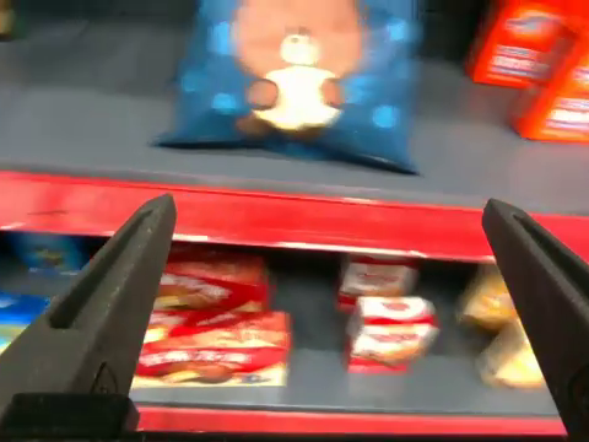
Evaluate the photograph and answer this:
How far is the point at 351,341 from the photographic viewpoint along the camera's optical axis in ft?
2.03

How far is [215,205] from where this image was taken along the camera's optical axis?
0.939ft

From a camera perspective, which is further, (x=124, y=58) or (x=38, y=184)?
(x=124, y=58)

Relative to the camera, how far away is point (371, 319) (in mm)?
570

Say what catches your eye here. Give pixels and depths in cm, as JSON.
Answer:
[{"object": "blue bag", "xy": [300, 74], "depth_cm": 25.9}]

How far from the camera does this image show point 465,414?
625 mm

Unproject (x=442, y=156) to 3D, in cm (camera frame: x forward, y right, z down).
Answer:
(33.9, 12.7, -5.5)

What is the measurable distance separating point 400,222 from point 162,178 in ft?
0.58

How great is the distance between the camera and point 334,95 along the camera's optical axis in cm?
26.6

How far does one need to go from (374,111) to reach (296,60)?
64mm

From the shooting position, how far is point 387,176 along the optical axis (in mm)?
309

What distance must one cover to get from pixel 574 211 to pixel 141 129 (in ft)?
1.15

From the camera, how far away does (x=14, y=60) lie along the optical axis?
1.289 feet

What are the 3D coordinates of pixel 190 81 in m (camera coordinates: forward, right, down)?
(0.268, -0.069, -0.093)

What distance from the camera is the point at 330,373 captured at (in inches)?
25.35

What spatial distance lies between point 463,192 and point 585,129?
0.17 metres

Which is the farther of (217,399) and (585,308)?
(217,399)
